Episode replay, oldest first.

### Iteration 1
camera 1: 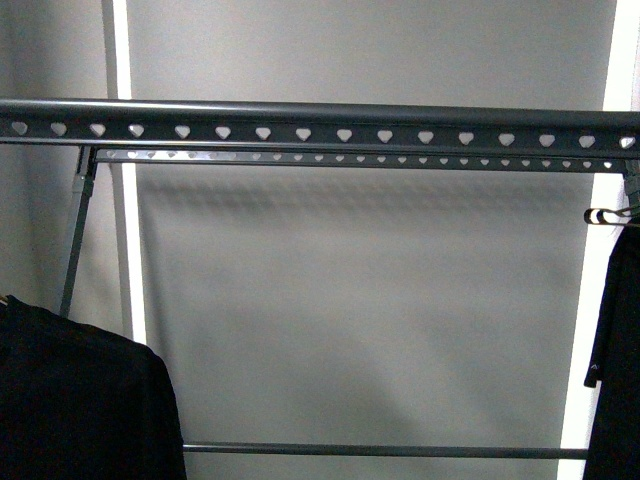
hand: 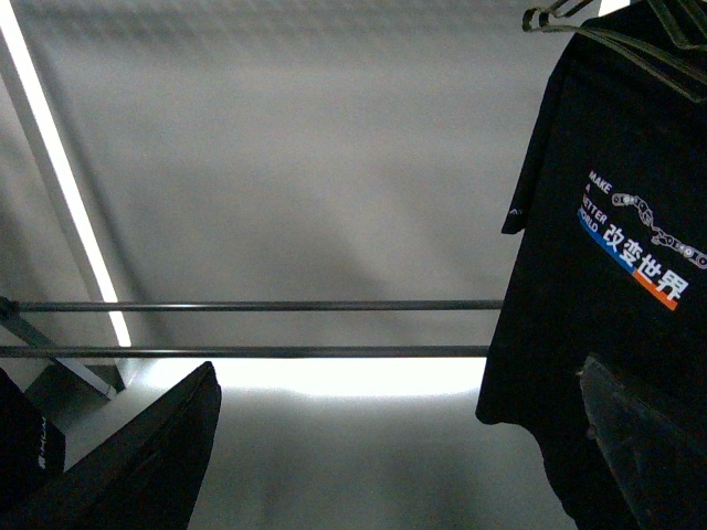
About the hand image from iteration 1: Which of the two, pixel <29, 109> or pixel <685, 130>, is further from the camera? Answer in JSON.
{"value": "pixel <29, 109>"}

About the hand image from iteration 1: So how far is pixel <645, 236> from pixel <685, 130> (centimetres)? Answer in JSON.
{"value_cm": 13.7}


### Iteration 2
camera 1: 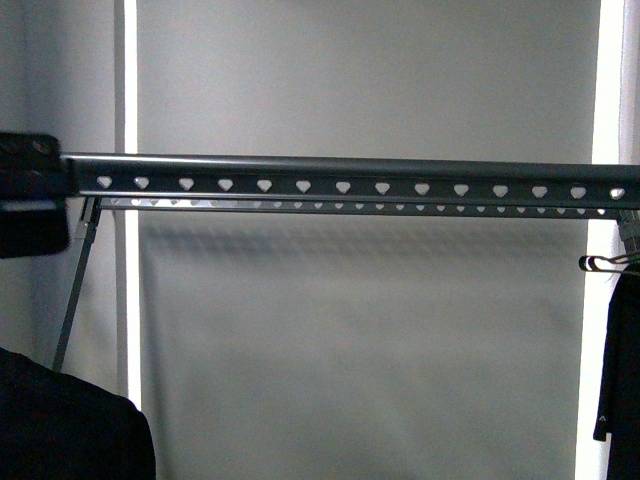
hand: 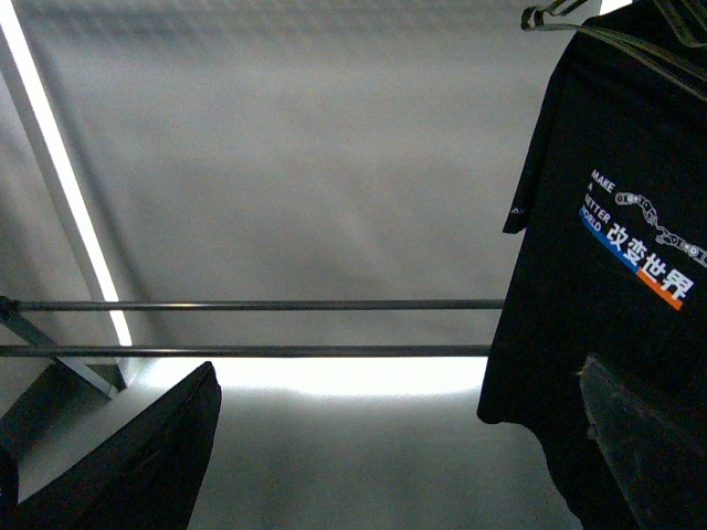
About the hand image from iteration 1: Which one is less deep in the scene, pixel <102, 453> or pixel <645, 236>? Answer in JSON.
{"value": "pixel <102, 453>"}

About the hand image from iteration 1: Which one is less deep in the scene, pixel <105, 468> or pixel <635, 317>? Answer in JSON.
{"value": "pixel <105, 468>"}

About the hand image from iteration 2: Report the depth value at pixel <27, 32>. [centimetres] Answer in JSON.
{"value_cm": 113.0}

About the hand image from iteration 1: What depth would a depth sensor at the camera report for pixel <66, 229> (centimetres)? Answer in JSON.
{"value_cm": 137.3}

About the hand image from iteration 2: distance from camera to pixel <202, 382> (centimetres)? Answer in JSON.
{"value_cm": 9.0}

